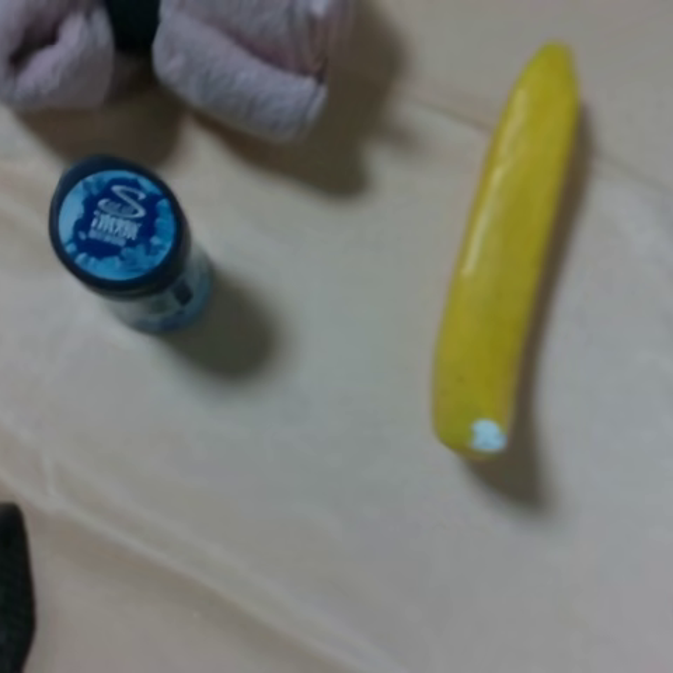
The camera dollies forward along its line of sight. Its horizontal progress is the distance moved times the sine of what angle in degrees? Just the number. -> 13
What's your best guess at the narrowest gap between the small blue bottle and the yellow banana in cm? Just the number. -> 10
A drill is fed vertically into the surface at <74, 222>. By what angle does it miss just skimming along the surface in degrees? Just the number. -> 80
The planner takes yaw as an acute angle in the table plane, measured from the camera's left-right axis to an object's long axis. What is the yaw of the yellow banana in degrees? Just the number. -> 75
